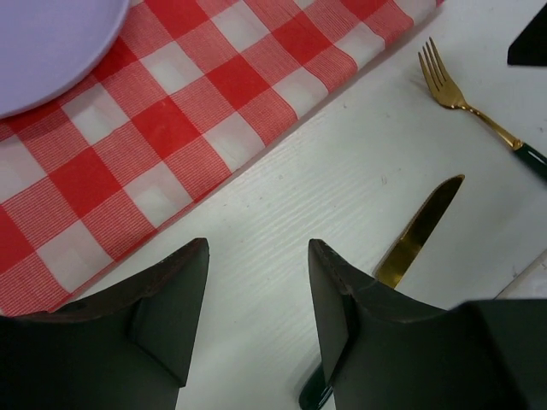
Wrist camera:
Left or right of the gripper: the fork near (447, 94)? Format: JSON
Answer:
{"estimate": "right"}
Looking at the image, how far left or right of the fingertips is the plate near (54, 40), in inches? Format: JSON Positive means right.
Answer:
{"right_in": -5.0}
Range to the plate near (54, 40), in inches? Format: JSON
Answer:
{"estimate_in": 7.9}
